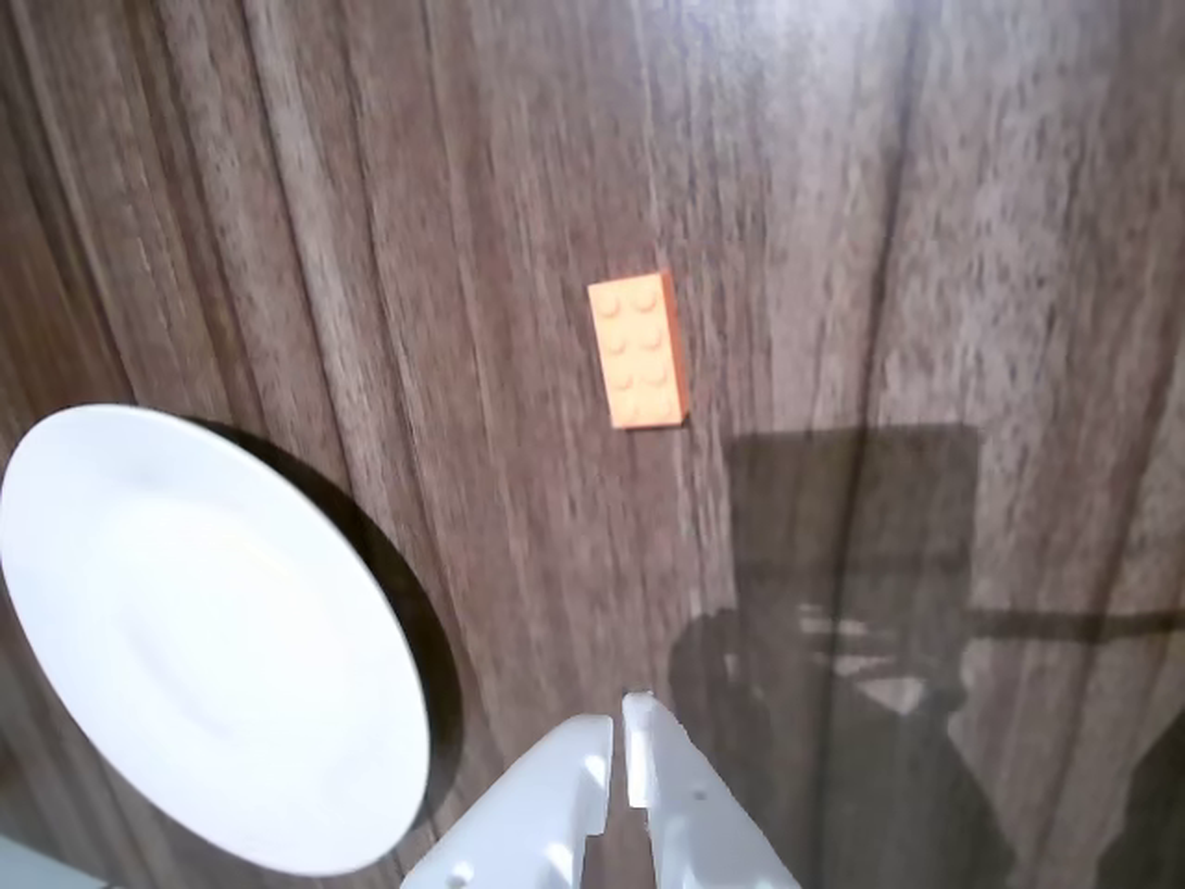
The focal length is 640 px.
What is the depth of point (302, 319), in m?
0.199
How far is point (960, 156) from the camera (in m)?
0.125
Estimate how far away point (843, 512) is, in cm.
15.5
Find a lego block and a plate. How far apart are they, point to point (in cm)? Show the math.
Lego block: pixel (639, 350), depth ≈ 15.1 cm
Plate: pixel (206, 632), depth ≈ 25.8 cm
Difference in the image plane ≈ 18.1 cm
Depth difference = 25.8 - 15.1 = 10.7 cm
Straight-line distance = √(difference in the image plane² + depth difference²) = √(18.1² + 10.7²) = 21.0 cm
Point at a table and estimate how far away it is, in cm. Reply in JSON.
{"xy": [1037, 278], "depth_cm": 12.7}
